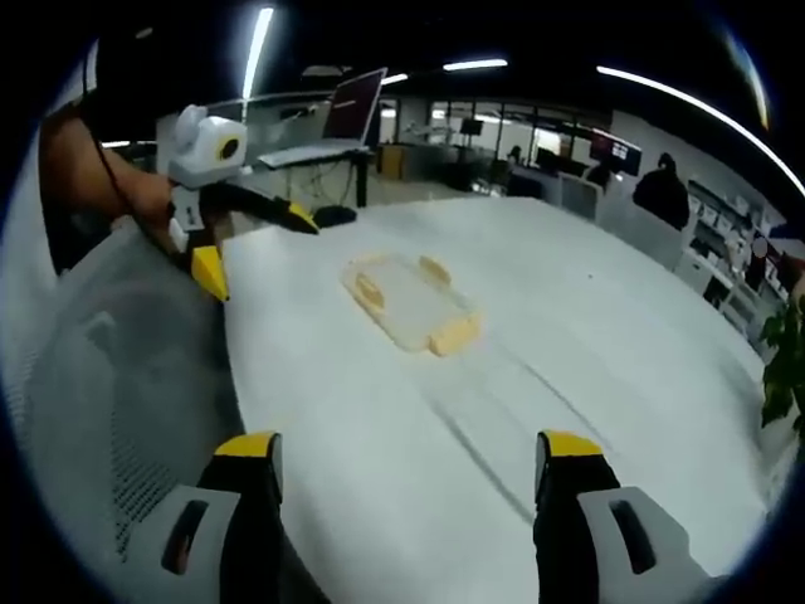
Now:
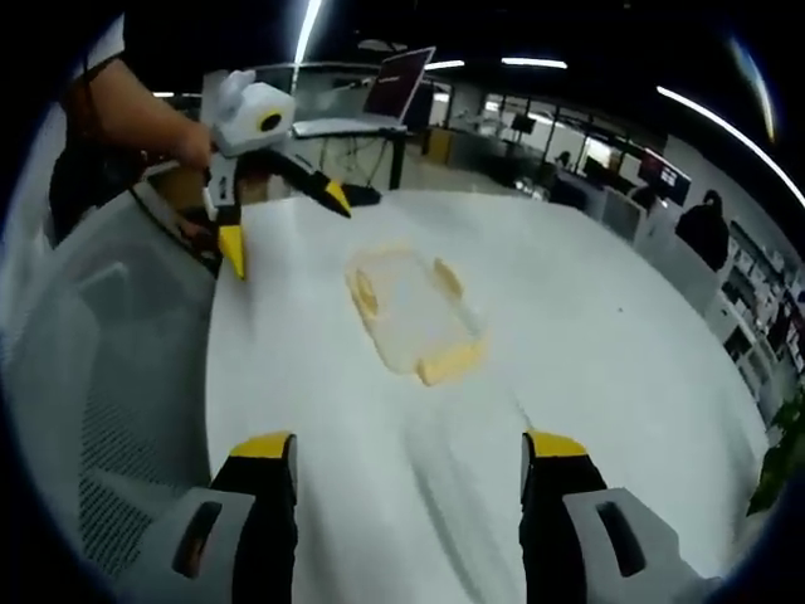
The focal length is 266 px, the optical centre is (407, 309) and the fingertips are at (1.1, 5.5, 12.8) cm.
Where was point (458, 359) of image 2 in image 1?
[460, 332]
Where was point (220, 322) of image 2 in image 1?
[235, 340]
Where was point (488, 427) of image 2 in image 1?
[502, 382]
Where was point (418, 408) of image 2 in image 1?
[436, 375]
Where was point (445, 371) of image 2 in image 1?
[453, 344]
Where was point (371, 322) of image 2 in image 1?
[378, 315]
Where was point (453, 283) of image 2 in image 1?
[441, 273]
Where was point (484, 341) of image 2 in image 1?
[478, 315]
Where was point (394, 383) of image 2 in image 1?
[409, 359]
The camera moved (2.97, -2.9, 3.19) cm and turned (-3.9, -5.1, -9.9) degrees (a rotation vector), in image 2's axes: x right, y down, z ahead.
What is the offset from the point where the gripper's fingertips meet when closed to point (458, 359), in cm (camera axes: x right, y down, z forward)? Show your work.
Same point in image 1: (460, 332)
Lens distortion: small
With the camera's turn undone = (460, 332) rotated by (3.9, 5.1, 9.9) degrees = (481, 325)
Shift in y = 325 - 359 = -34 px
Pixels from centre = 325 - 309 = 16 px
Depth = (focal length * move down - pixels from centre * move ahead) / shift = (266 * (-2.9) - 16 * 3.19) / (-34) = (-771.4 - 51.04) / (-34) = -822.44 / (-34) = 24.2 cm
Right of the camera: about 4.8 cm
Down from the camera: about 4.6 cm
From the fingertips = (right, down, depth) - fingertips = (4.8, 4.6, 24.2) - (1.1, 5.5, 12.8) = (3.7, -0.9, 11.4) cm
Would closing now pinch that exact spot? no
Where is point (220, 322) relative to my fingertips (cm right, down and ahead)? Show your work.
Same point in image 1: (235, 340)
Lens distortion: too large to triangulate
Depth: about 22.5 cm
Right of the camera: about -19.3 cm
Down from the camera: about 1.4 cm
From the fingertips = (right, down, depth) - fingertips = (-19.3, 1.4, 22.5) - (1.1, 5.5, 12.8) = (-20.4, -4.1, 9.7) cm
Would closing now pinch that exact spot? no
